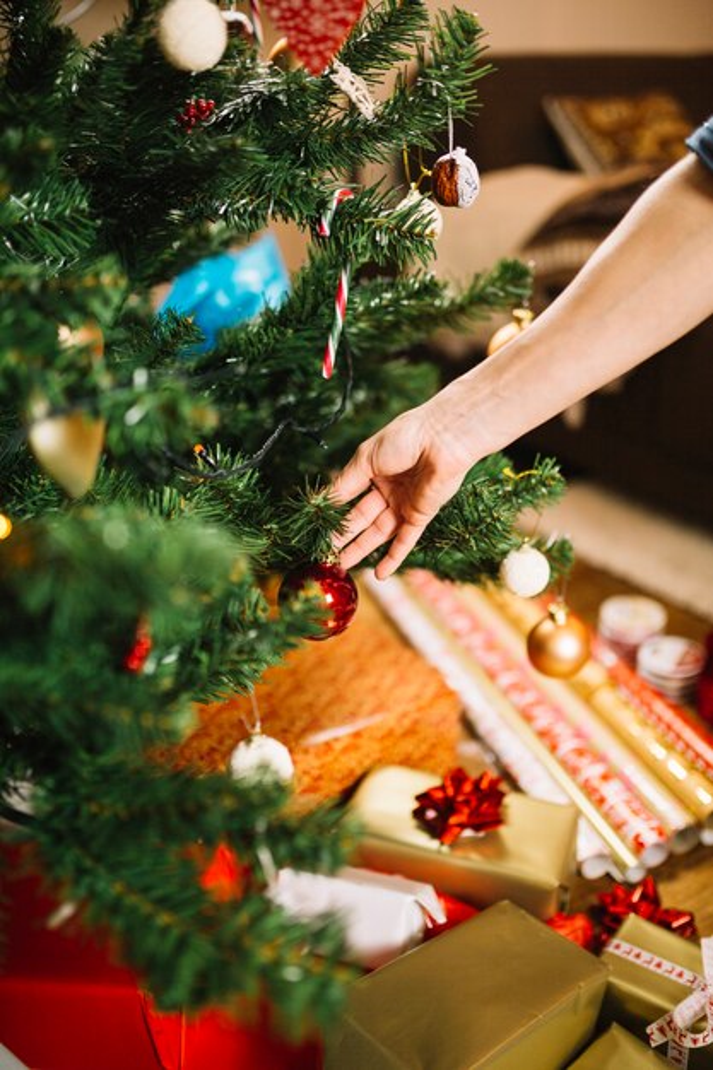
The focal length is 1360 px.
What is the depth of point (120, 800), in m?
1.035
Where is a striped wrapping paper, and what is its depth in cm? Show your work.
Location: (551, 732)
Edges: (418, 571), (657, 862)
Apparent size = √((657 - 418)² + (862 - 571)²) = 377 px
Real size ≈ 50.0 cm
Depth = focal length × real size / apparent size = 1360 × 50.0 / 377 = 180.4 cm
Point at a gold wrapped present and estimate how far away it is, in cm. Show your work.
Location: (469, 858)
Edges: (353, 809), (573, 870)
Apparent size = √((573 - 353)² + (870 - 809)²) = 228 px
Real size ≈ 26.4 cm
Depth = focal length × real size / apparent size = 1360 × 26.4 / 228 = 157.5 cm
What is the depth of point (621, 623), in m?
2.063
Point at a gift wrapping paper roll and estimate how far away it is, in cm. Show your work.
Location: (488, 717)
Edges: (371, 573), (614, 877)
Apparent size = √((614 - 371)² + (877 - 573)²) = 389 px
Real size ≈ 53.9 cm
Depth = focal length × real size / apparent size = 1360 × 53.9 / 389 = 188.4 cm
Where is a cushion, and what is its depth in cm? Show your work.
Location: (619, 129)
Edges: (553, 127), (689, 132)
Apparent size = √((689 - 553)² + (132 - 127)²) = 136 px
Real size ≈ 31.9 cm
Depth = focal length × real size / apparent size = 1360 × 31.9 / 136 = 319.0 cm
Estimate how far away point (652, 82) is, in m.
3.525
